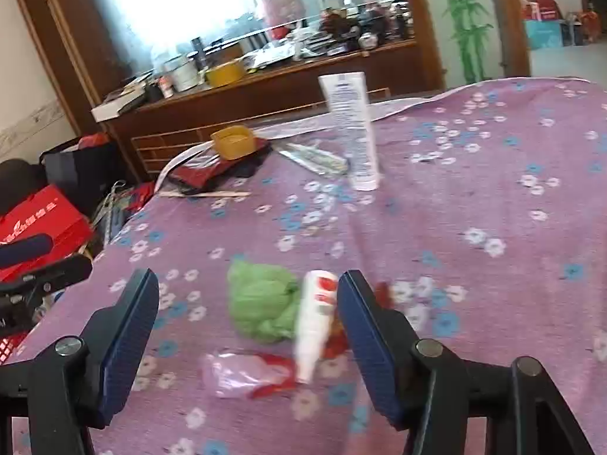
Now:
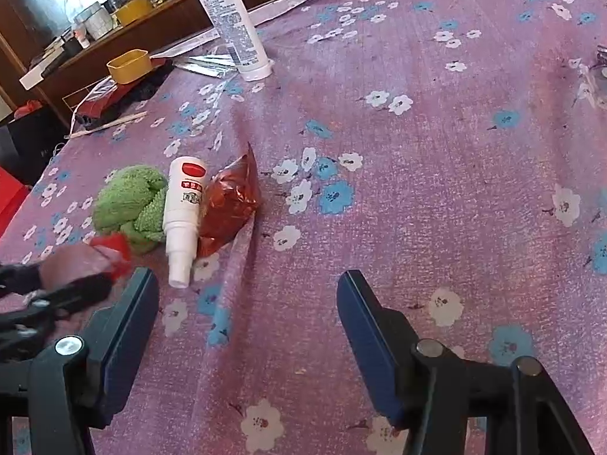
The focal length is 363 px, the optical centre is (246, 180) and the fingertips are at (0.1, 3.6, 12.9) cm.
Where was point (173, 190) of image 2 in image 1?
[309, 300]
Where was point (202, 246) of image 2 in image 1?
[328, 349]
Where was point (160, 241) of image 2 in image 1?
[289, 337]
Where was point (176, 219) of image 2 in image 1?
[311, 327]
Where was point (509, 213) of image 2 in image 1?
[565, 349]
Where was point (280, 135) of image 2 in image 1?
[393, 255]
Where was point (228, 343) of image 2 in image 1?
[366, 432]
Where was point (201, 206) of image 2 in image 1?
[330, 316]
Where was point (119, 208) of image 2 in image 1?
[263, 307]
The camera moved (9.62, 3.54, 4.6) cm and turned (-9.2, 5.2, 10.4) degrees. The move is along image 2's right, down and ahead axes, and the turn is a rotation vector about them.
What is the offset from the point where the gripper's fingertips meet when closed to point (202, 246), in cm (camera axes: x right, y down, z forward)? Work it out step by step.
In image 1: (328, 349)
Lens distortion: too large to triangulate
Depth ≈ 24.9 cm
Right of the camera = (x - centre x) · depth / focal length = (202 - 246) · 24.9 / 363 = -3.0 cm
Down from the camera = (y - centre y) · depth / focal length = (246 - 180) · 24.9 / 363 = 4.5 cm
Offset = (right, down, depth) - fingertips = (-3.0, 4.5, 24.9) - (0.1, 3.6, 12.9) = (-3.1, 0.9, 12.0) cm
Between the fingers? no
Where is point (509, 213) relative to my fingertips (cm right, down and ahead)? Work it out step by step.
In image 1: (565, 349)
Lens distortion: too large to triangulate
Depth ≈ 16.0 cm
Right of the camera ≈ 14.4 cm
Down from the camera ≈ 1.8 cm
Offset = (right, down, depth) - fingertips = (14.4, 1.8, 16.0) - (0.1, 3.6, 12.9) = (14.3, -1.8, 3.1) cm
Between the fingers? no
